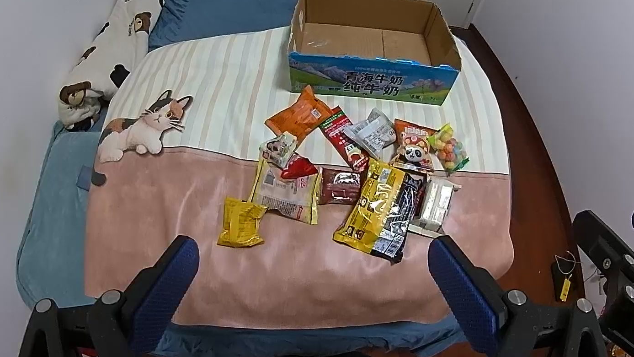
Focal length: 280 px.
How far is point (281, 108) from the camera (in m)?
0.529
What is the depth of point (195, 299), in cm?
38.9
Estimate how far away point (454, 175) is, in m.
0.463
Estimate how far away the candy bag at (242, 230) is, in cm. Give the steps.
Physical size ≈ 7.4 cm
Endpoints: (239, 247), (248, 201)
Size in the image = sqrt((248 - 239)^2 + (247 - 201)^2) = 47 px
Distance from the camera = focal length * physical size / size in the image = 280 * 7.4 / 47 = 44.1 cm
